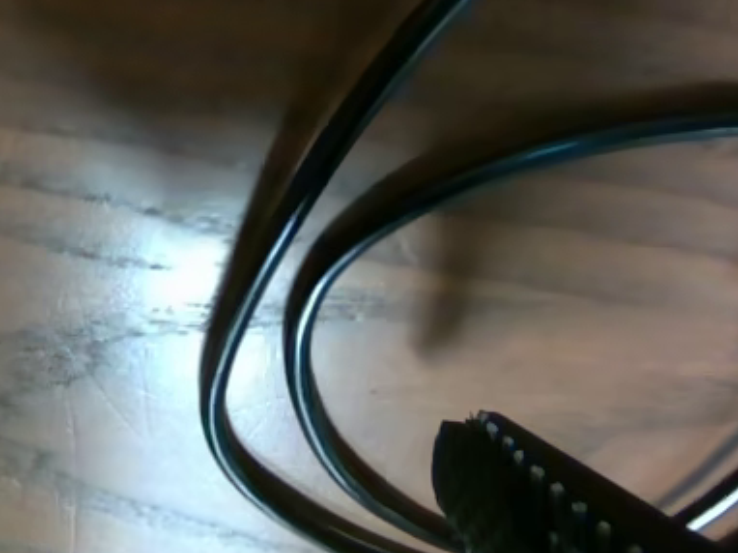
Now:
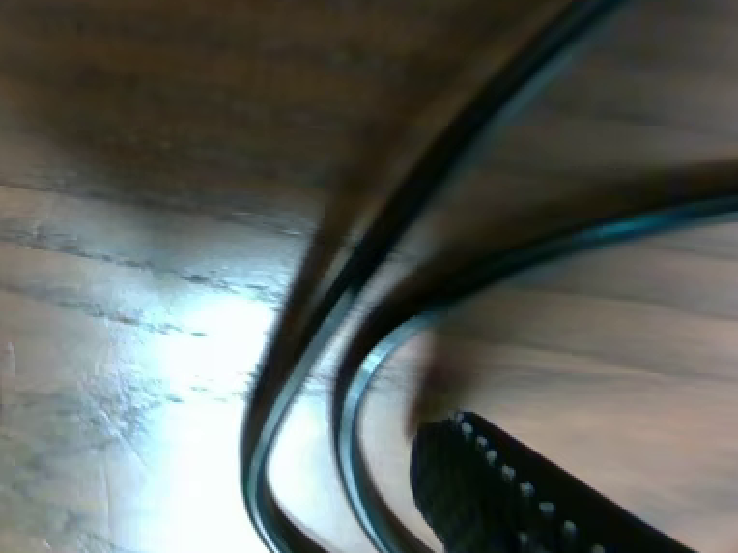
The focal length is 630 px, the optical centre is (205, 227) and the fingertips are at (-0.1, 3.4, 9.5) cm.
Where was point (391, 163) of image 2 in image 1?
[328, 97]
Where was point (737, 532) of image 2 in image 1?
[665, 452]
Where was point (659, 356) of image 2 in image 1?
[582, 282]
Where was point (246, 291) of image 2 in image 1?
[198, 223]
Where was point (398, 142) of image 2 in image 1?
[334, 76]
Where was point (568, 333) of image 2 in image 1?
[499, 261]
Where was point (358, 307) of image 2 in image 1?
[303, 239]
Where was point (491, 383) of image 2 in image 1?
[433, 312]
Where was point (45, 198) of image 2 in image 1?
[7, 134]
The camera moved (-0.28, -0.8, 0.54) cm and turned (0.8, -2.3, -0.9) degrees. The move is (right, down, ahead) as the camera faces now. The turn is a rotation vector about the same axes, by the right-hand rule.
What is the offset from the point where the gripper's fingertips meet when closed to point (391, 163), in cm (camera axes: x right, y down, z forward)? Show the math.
Same point in image 1: (328, 97)
Lens distortion: small
Corrected for the turn = (328, 97) rotated by (-0.8, 2.3, 0.9) degrees = (356, 107)
Disparity in y = 107 - 163 = -56 px
Pixels from centre = 107 - 227 = -120 px
Depth = (focal length * move down - pixels from centre * move ahead) / disparity = (630 * (-0.8) - (-120) * 0.54) / (-56) = (-504 - (-64.8)) / (-56) = -439.2 / (-56) = 7.8 cm
Right of the camera = (x - centre x) * depth / focal length = (391 - 205) * 7.8 / 630 = 2.3 cm
Down from the camera = (y - centre y) * depth / focal length = (163 - 227) * 7.8 / 630 = -0.8 cm
From the fingertips = (right, down, depth) - fingertips = (2.3, -0.8, 7.8) - (-0.1, 3.4, 9.5) = (2.4, -4.2, -1.7) cm
Would closing now pinch that exact spot? no
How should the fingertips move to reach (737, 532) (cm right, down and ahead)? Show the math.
Same point in image 1: (665, 452)
Lens distortion: small
Corrected for the turn = (665, 452) rotated by (-0.8, 2.3, 0.9) degrees = (704, 477)
Disparity in y = 477 - 532 = -55 px
Pixels from centre = 477 - 227 = 250 px
Depth = (focal length * move down - pixels from centre * move ahead) / disparity = (630 * (-0.8) - 250 * 0.54) / (-55) = (-504 - 135) / (-55) = -639 / (-55) = 11.6 cm
Right of the camera = (x - centre x) * depth / focal length = (737 - 205) * 11.6 / 630 = 9.8 cm
Down from the camera = (y - centre y) * depth / focal length = (532 - 227) * 11.6 / 630 = 5.6 cm
From the fingertips = (right, down, depth) - fingertips = (9.8, 5.6, 11.6) - (-0.1, 3.4, 9.5) = (9.9, 2.2, 2.1) cm
Would closing now pinch that exact spot? no
